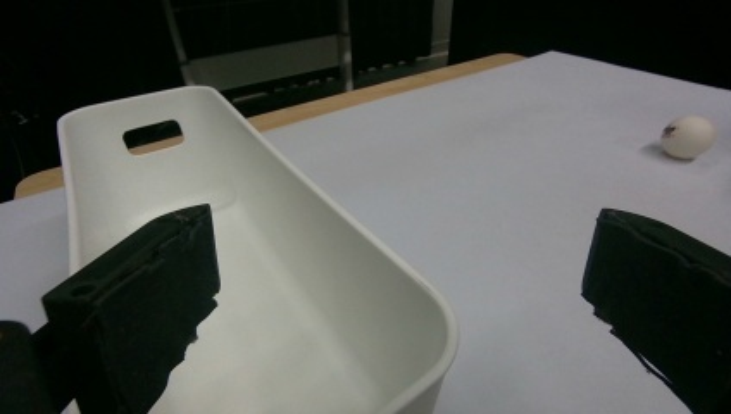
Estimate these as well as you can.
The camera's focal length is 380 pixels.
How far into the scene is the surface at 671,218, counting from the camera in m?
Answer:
0.292
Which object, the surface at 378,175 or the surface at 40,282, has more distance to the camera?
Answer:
surface at 378,175
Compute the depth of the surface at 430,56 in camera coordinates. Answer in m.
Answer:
2.730
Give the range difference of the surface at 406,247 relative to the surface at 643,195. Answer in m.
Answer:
-0.044
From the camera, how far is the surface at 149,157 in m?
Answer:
0.287
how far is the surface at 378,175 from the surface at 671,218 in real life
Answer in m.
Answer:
0.240
